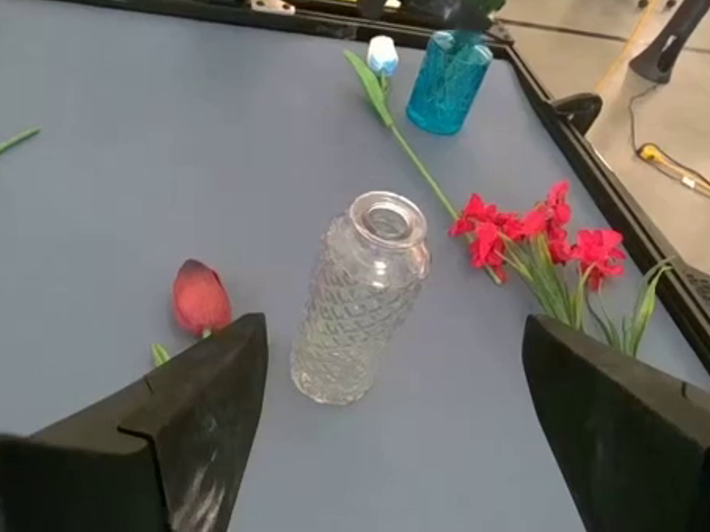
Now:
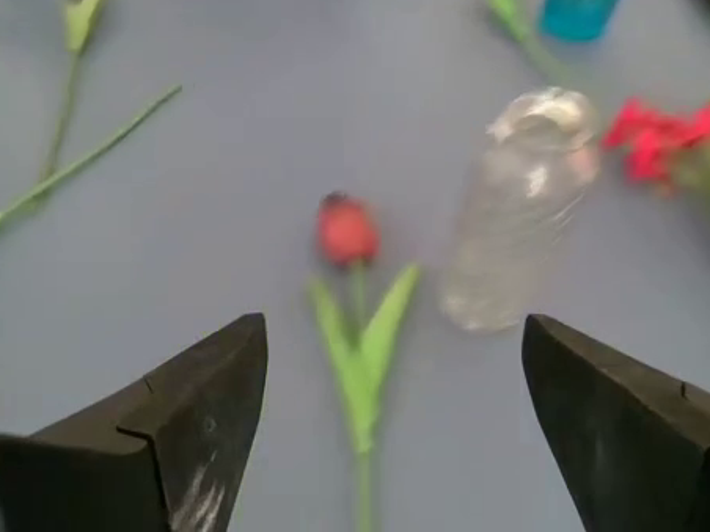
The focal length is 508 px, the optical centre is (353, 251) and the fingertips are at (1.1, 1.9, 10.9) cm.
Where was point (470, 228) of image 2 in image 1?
[318, 308]
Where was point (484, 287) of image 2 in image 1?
[332, 364]
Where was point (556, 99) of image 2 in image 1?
[397, 199]
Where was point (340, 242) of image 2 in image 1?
[192, 311]
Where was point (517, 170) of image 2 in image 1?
[361, 259]
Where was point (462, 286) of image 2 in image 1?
[312, 361]
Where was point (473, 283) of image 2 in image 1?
[322, 359]
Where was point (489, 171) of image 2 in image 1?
[337, 257]
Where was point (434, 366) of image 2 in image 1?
[286, 433]
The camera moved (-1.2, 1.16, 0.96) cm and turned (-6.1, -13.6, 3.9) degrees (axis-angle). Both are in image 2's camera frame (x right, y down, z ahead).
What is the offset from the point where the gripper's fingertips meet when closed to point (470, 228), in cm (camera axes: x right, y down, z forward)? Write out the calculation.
In image 1: (318, 308)
Lens distortion: small
Without the rotation = (318, 308) rotated by (6.1, 13.6, -3.9) degrees = (441, 252)
Parallax in x = 441 - 470 = -29 px
Pixels from centre = 441 - 353 = 88 px
Depth = (focal length · move right - pixels from centre · move ahead) / parallax = (508 · (-1.2) - 88 · 0.96) / (-29) = (-609.6 - 84.48) / (-29) = -694.08 / (-29) = 23.9 cm
Right of the camera = (x - centre x) · depth / focal length = (470 - 353) · 23.9 / 508 = 5.5 cm
Down from the camera = (y - centre y) · depth / focal length = (228 - 251) · 23.9 / 508 = -1.1 cm
From the fingertips = (right, down, depth) - fingertips = (5.5, -1.1, 23.9) - (1.1, 1.9, 10.9) = (4.4, -3.0, 13.0) cm
Between the fingers? no
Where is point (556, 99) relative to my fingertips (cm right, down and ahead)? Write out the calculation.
In image 1: (397, 199)
Lens distortion: small
Without the rotation = (397, 199) rotated by (6.1, 13.6, -3.9) degrees = (520, 132)
Parallax in x = 520 - 556 = -36 px
Pixels from centre = 520 - 353 = 167 px
Depth = (focal length · move right - pixels from centre · move ahead) / parallax = (508 · (-1.2) - 167 · 0.96) / (-36) = (-609.6 - 160.32) / (-36) = -769.92 / (-36) = 21.4 cm
Right of the camera = (x - centre x) · depth / focal length = (556 - 353) · 21.4 / 508 = 8.6 cm
Down from the camera = (y - centre y) · depth / focal length = (99 - 251) · 21.4 / 508 = -6.4 cm
From the fingertips = (right, down, depth) - fingertips = (8.6, -6.4, 21.4) - (1.1, 1.9, 10.9) = (7.5, -8.3, 10.5) cm
Between the fingers? no
